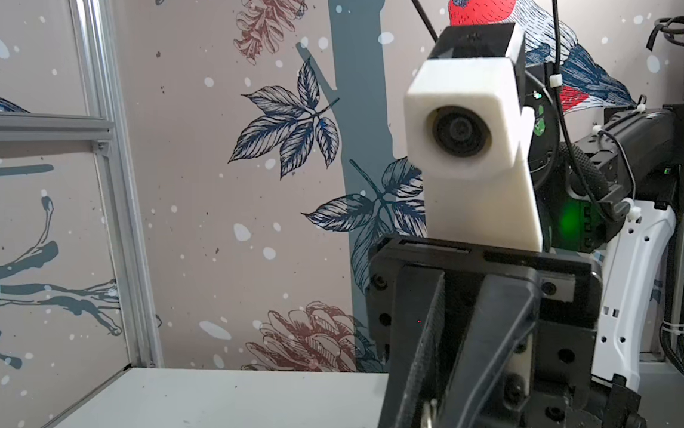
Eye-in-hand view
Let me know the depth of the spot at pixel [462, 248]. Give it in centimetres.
about 16.8 centimetres
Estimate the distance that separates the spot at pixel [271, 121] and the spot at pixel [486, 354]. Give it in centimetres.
about 66.8 centimetres
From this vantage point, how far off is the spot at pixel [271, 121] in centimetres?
about 74.3 centimetres
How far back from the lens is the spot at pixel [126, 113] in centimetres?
about 81.8 centimetres
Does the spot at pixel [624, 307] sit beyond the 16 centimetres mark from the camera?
yes
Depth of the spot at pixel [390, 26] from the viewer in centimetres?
about 65.8 centimetres
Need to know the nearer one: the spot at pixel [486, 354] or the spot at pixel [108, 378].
the spot at pixel [486, 354]
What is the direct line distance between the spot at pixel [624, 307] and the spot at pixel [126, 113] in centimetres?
about 84.4 centimetres
